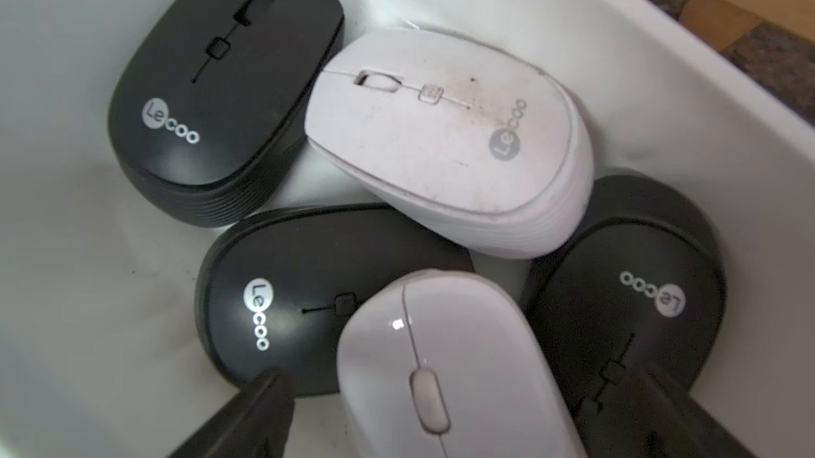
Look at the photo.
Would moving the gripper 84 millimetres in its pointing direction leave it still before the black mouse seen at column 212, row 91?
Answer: no
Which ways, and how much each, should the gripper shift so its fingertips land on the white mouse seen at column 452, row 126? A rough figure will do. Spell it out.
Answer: one millimetre to the left, fifty-two millimetres up and forty-one millimetres forward
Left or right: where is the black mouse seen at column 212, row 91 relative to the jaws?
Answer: left
